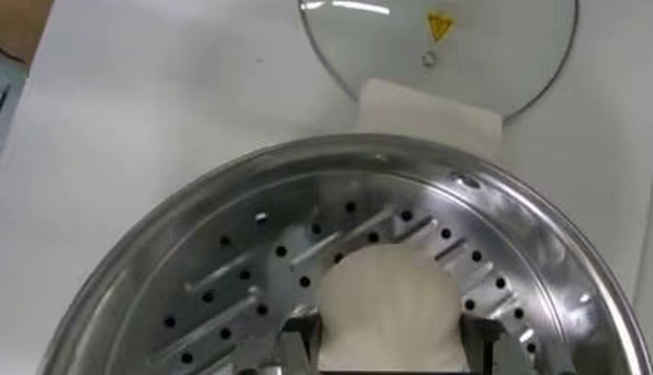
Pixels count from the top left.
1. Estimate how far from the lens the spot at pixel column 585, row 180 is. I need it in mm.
470 mm.
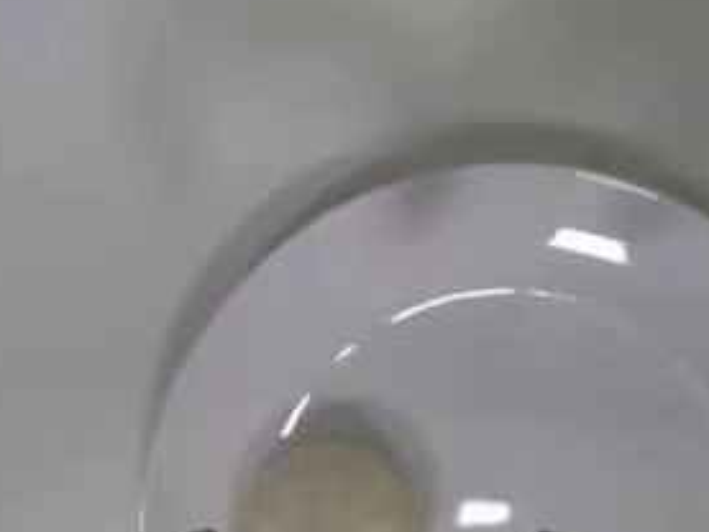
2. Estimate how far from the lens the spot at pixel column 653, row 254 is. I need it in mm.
363 mm.
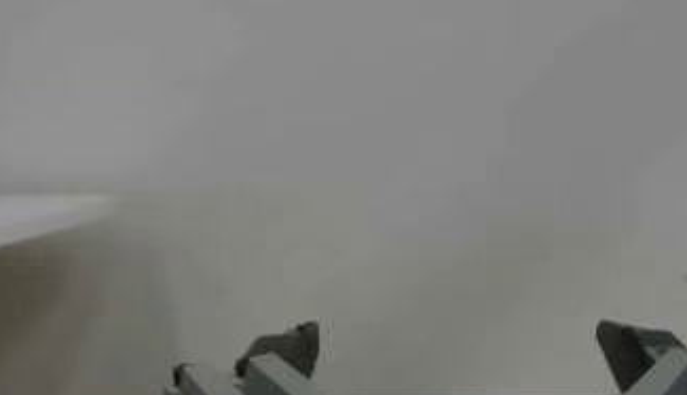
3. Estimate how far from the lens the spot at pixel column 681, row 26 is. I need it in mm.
553 mm.
